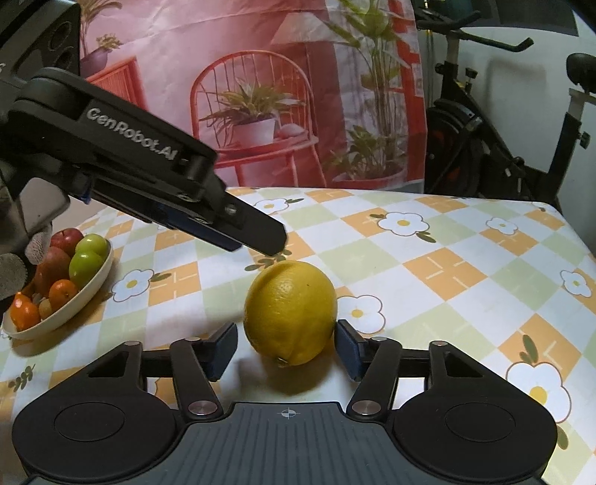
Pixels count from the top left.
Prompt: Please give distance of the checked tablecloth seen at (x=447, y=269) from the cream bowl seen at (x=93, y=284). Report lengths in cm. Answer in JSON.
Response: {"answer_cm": 34.0}

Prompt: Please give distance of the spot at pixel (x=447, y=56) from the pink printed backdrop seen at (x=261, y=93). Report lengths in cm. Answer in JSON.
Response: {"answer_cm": 79.6}

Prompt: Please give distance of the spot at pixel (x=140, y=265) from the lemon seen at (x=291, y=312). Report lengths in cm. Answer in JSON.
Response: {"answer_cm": 25.0}

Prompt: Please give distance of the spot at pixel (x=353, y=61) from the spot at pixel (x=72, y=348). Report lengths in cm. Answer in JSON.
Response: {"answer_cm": 108.3}

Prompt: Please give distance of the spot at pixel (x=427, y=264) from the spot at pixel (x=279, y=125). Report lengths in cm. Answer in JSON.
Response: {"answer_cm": 80.1}

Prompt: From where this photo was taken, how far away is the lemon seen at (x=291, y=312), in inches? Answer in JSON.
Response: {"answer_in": 5.0}

